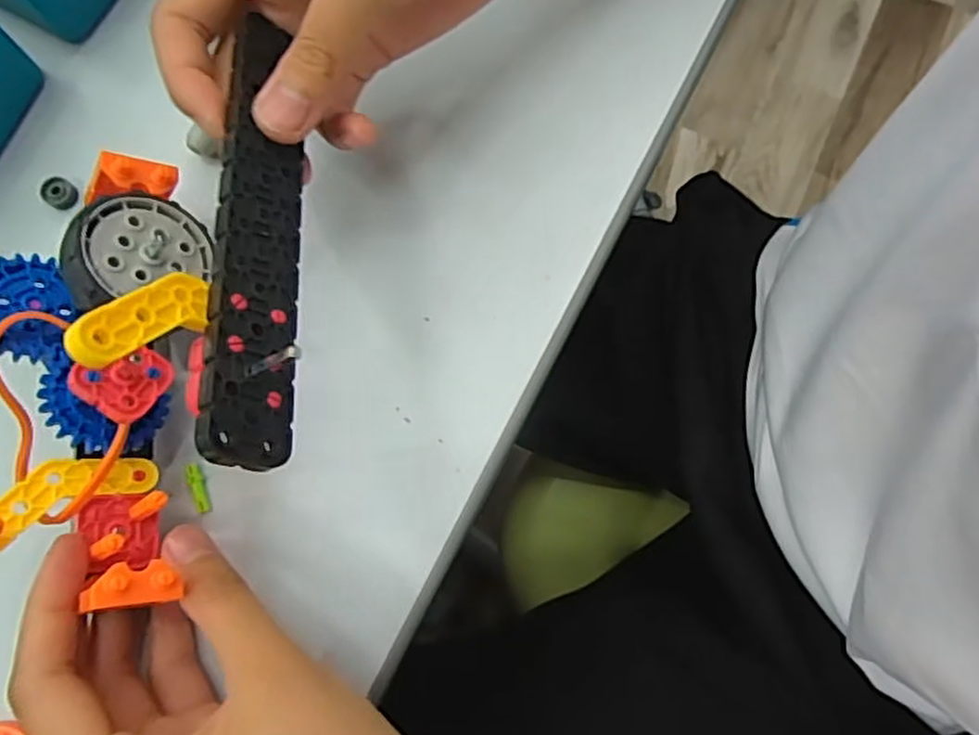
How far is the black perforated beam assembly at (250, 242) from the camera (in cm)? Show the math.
Endpoints: (276, 25), (241, 468)
Physical size ~ 13.3 cm
Size in the image = sqrt((276 - 241)**2 + (468 - 25)**2) = 444 px
Focal length ~ 710 px
Depth = focal length * physical size / size in the image = 710 * 13.3 / 444 = 21.3 cm
